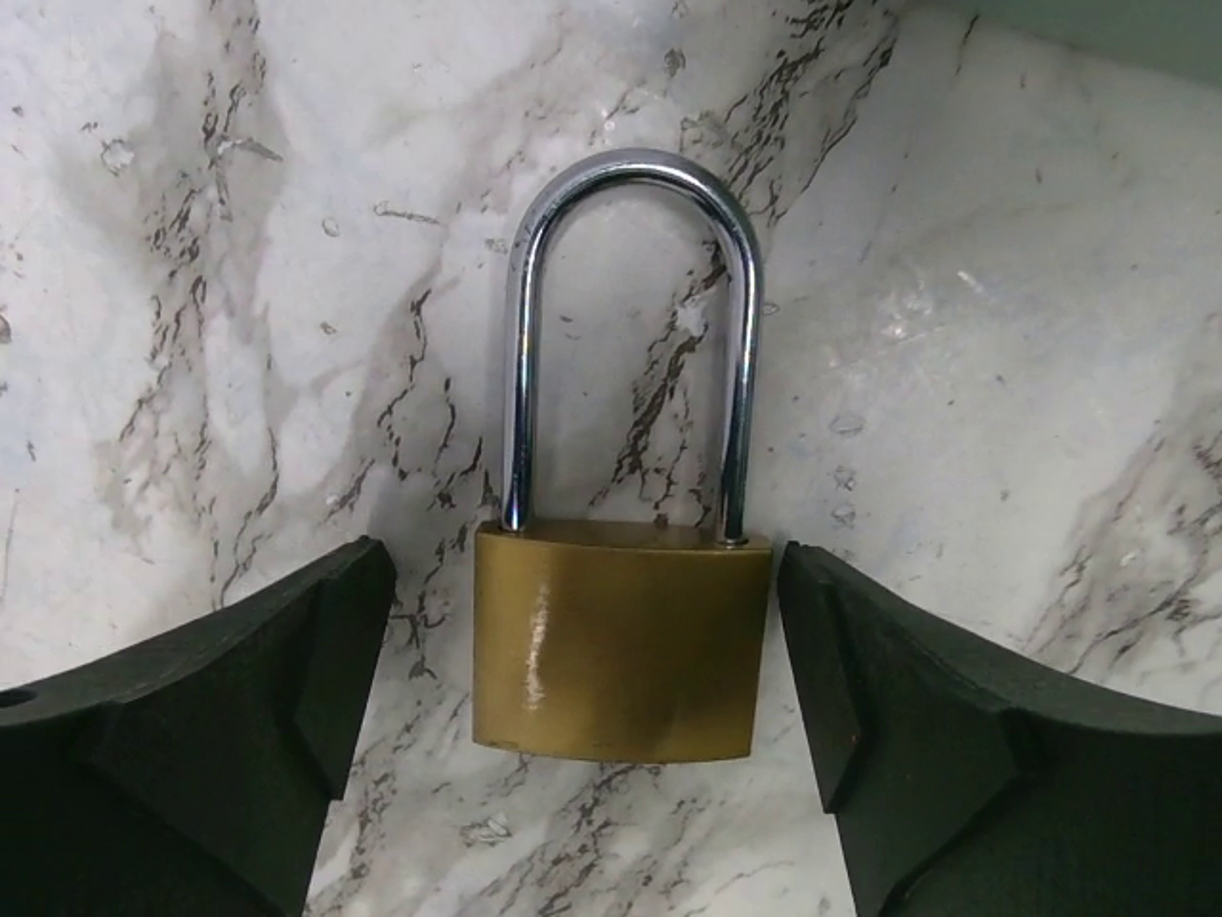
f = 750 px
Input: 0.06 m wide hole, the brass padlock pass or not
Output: Yes
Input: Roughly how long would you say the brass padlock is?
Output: 0.114 m
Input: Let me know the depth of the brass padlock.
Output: 0.139 m
